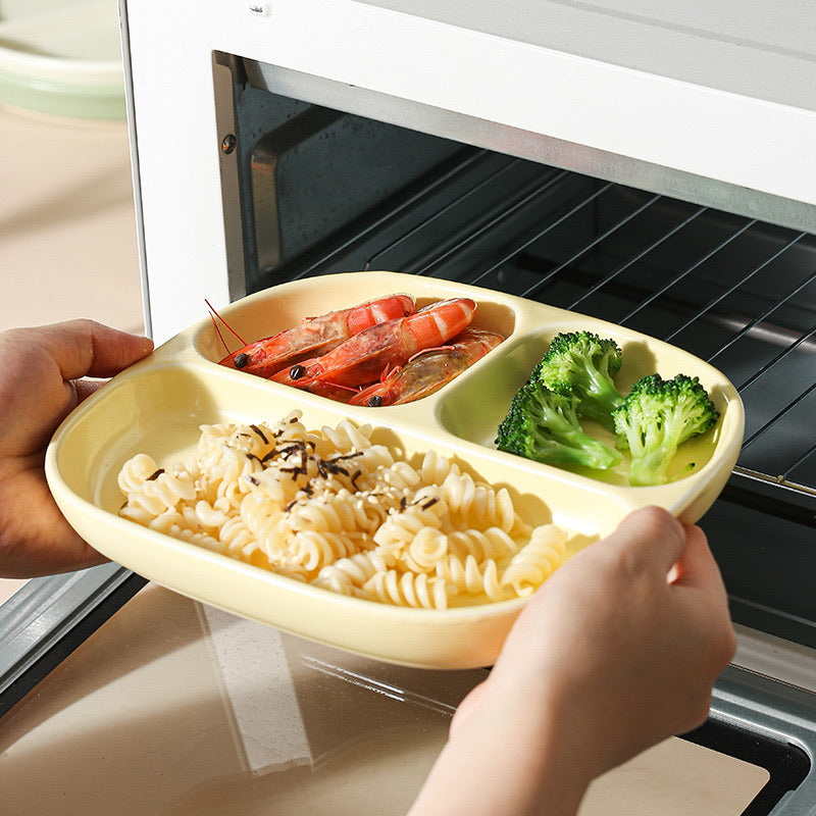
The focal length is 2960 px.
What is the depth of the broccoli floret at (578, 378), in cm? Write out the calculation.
Edge pixels: (545, 353), (624, 401)
Actual span ≈ 3.0 cm
Apparent span = √((624 − 545)² + (401 − 353)²) = 92 px
Depth = focal length × actual span ÷ apparent span = 2960 × 3.0 ÷ 92 = 96.5 cm
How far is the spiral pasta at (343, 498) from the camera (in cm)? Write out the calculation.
Edge pixels: (134, 456), (535, 591)
Actual span ≈ 13.2 cm
Apparent span = √((535 − 134)² + (591 − 456)²) = 423 px
Depth = focal length × actual span ÷ apparent span = 2960 × 13.2 ÷ 423 = 92.4 cm
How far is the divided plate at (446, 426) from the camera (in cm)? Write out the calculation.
Edge pixels: (130, 369), (697, 522)
Actual span ≈ 19.1 cm
Apparent span = √((697 − 130)² + (522 − 369)²) = 587 px
Depth = focal length × actual span ÷ apparent span = 2960 × 19.1 ÷ 587 = 96.3 cm
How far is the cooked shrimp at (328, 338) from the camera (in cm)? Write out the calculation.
Edge pixels: (238, 370), (412, 297)
Actual span ≈ 6.4 cm
Apparent span = √((412 − 238)² + (370 − 297)²) = 189 px
Depth = focal length × actual span ÷ apparent span = 2960 × 6.4 ÷ 189 = 100.2 cm
